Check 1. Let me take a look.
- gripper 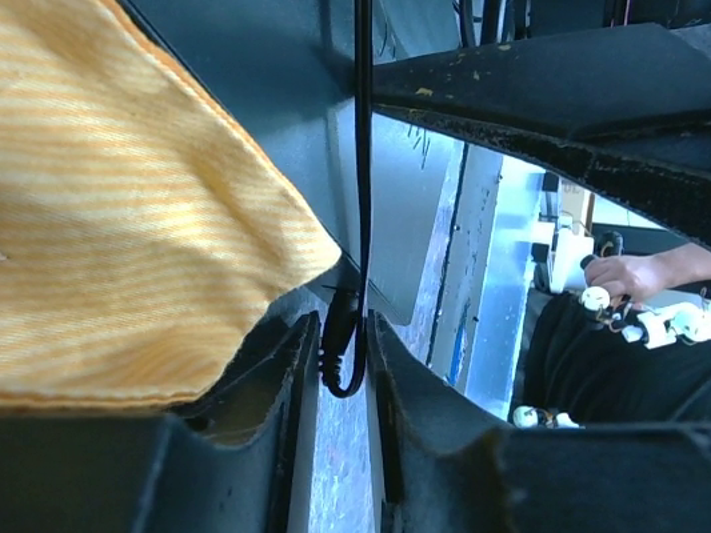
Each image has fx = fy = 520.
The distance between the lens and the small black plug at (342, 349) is 5.6 inches.
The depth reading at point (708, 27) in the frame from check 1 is 4.1 inches.
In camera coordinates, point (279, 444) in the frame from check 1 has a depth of 3.4 inches.
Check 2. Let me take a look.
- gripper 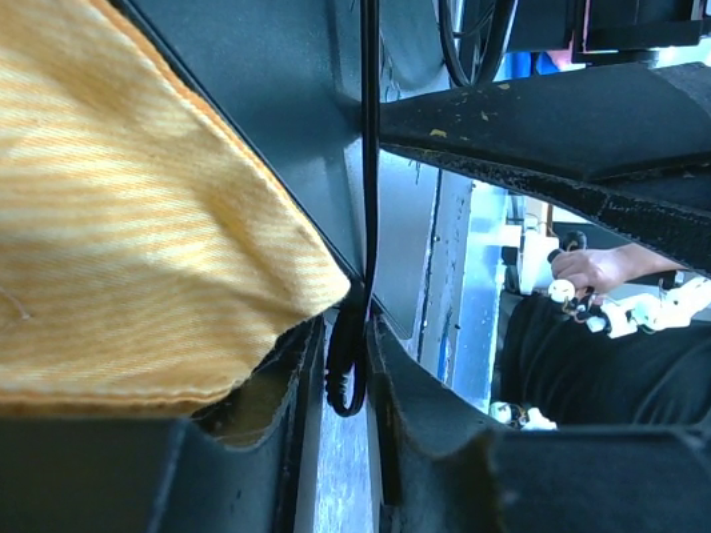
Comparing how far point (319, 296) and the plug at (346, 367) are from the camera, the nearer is point (319, 296).
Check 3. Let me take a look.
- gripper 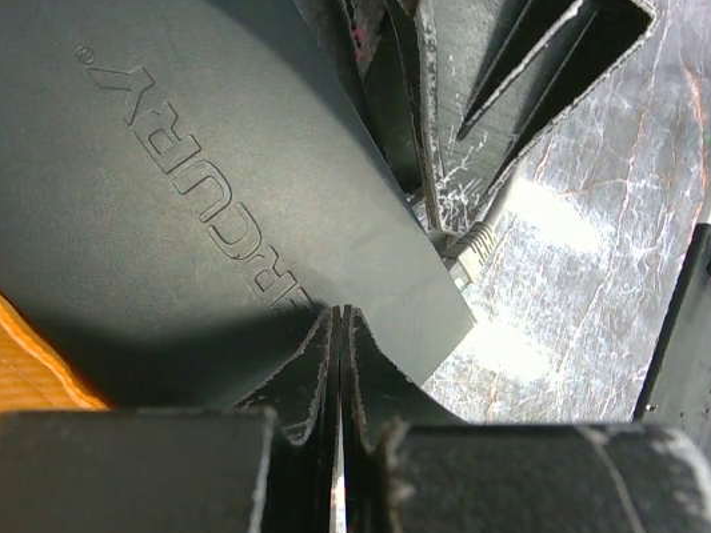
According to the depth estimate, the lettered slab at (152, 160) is 4.9 inches from the camera.
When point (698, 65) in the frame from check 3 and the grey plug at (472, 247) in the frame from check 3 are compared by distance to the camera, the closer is the grey plug at (472, 247) in the frame from check 3.
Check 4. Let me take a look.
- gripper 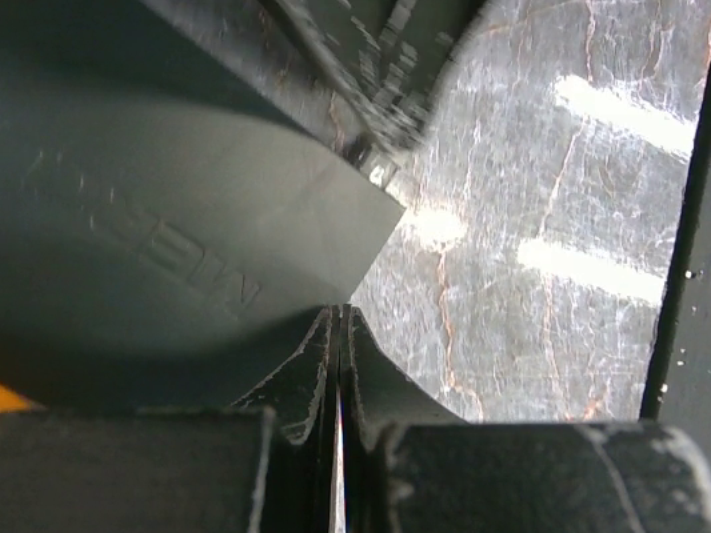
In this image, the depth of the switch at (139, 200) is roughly 5.3 inches.
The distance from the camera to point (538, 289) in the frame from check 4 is 8.3 inches.
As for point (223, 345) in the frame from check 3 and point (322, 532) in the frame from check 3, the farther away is point (223, 345) in the frame from check 3.
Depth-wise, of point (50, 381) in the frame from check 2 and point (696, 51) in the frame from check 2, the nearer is point (50, 381) in the frame from check 2.
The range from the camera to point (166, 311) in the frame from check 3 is 5.1 inches.
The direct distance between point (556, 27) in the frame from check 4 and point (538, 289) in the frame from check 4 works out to 4.2 inches.
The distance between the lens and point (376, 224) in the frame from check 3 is 6.3 inches.
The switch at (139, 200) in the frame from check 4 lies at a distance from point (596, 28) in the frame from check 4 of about 7.7 inches.
